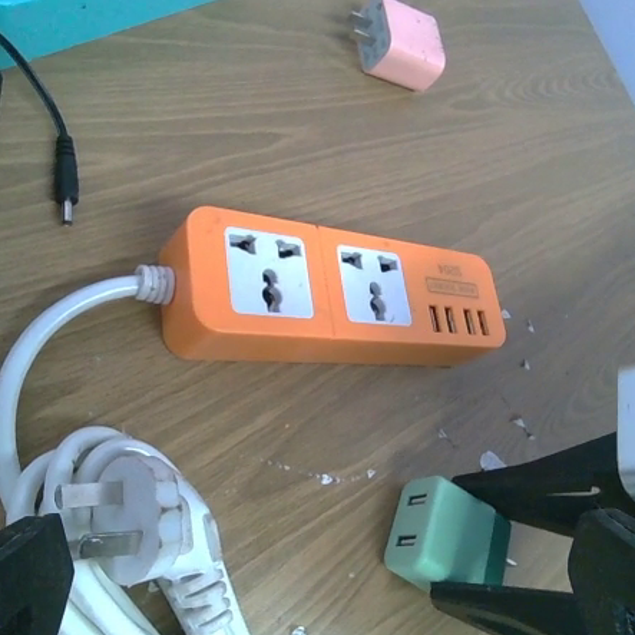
[request] Looking at the boxy green plug, how wide is it?
[A] 15.8 centimeters [B] 9.0 centimeters [C] 5.1 centimeters
[reply] C
[request] Measure the straight-line distance from the orange power strip at (x=334, y=284) to the boxy green plug at (x=445, y=532).
[A] 16.1 centimeters [B] 10.8 centimeters
[reply] B
[request] Depth estimate for the boxy green plug, please.
[A] 10.8 centimeters [B] 22.3 centimeters
[reply] B
